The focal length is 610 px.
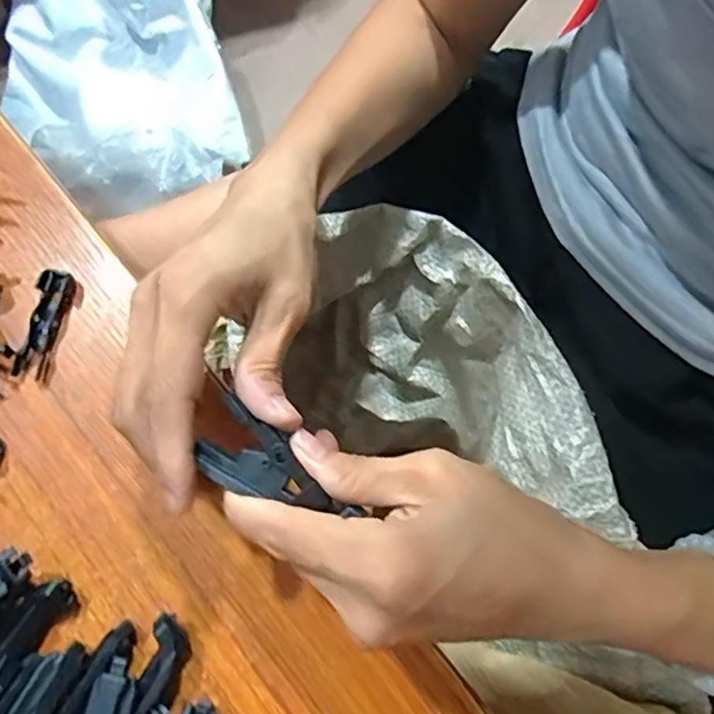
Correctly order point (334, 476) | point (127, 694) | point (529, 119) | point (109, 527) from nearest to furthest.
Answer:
point (334, 476) < point (127, 694) < point (109, 527) < point (529, 119)

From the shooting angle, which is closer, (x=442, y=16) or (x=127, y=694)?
(x=127, y=694)

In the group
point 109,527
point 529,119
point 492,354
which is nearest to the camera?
point 109,527

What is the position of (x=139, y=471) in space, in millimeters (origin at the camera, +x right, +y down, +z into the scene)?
(-101, 53, 285)

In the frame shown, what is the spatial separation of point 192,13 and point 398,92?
0.78 metres

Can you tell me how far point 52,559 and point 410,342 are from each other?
258mm

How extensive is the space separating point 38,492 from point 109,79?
3.043 ft

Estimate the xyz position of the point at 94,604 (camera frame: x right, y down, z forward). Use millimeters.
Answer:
(-114, 108, 270)

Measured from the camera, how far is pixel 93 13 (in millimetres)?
1008

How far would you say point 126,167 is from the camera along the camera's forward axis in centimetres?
82.5

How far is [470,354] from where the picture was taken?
0.43 meters

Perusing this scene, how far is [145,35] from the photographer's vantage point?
95.3cm

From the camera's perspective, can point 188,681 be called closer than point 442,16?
Yes

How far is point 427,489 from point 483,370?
0.24 meters

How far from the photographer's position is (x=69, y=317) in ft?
0.99

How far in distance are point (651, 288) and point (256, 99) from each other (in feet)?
3.15

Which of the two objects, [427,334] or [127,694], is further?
[427,334]

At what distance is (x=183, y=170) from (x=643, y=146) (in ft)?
2.04

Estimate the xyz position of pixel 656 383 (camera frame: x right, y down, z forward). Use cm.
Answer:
(17.7, 1.5, 36.2)

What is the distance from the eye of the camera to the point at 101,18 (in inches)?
39.74

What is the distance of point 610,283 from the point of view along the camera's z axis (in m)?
0.35

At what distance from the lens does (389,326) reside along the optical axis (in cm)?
43.6

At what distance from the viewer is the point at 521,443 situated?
38.2 cm
